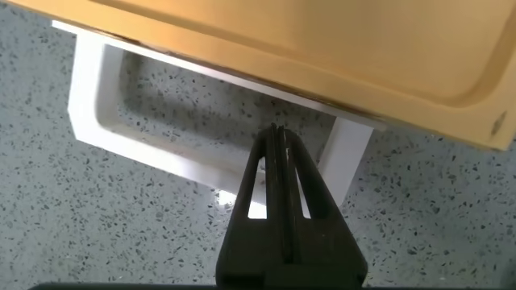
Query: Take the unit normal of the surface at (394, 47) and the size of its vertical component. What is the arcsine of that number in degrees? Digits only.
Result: 78
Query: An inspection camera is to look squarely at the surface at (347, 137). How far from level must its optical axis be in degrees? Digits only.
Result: 83
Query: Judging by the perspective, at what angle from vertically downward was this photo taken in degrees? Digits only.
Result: 12
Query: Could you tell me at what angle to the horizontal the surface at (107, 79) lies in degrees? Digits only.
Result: 82
